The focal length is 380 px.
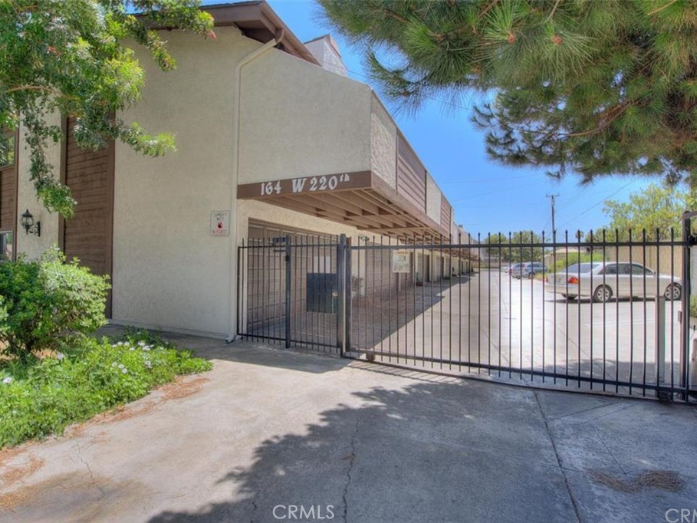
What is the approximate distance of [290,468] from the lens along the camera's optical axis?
3.06m

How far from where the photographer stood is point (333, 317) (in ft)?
37.4

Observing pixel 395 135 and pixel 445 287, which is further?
pixel 445 287

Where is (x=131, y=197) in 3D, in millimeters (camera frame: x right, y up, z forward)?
(-5057, 1487, 8670)

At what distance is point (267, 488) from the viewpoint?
2.79 m

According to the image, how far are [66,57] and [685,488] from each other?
26.3 ft

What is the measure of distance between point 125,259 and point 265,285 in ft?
11.0

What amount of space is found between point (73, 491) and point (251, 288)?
5.58 m

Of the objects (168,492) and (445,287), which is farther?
(445,287)

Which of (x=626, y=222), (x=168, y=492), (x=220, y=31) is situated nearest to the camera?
(x=168, y=492)

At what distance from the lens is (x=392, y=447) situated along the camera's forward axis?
343 cm

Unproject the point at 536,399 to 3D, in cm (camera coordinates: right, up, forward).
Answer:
(228, -168, 474)

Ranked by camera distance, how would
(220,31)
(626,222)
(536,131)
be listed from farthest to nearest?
(626,222) → (220,31) → (536,131)

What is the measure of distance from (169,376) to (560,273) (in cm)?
1501

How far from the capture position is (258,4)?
679cm

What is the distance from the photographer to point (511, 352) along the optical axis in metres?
7.55

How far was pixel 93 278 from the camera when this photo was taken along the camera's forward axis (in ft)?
17.0

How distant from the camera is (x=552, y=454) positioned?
339cm

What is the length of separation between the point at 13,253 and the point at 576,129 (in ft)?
48.4

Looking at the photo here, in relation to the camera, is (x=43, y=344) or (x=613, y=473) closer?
(x=613, y=473)

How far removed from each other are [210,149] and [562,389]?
24.4 feet

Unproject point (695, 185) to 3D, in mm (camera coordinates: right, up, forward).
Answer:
(6154, 1354, 7010)

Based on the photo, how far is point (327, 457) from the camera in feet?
10.6
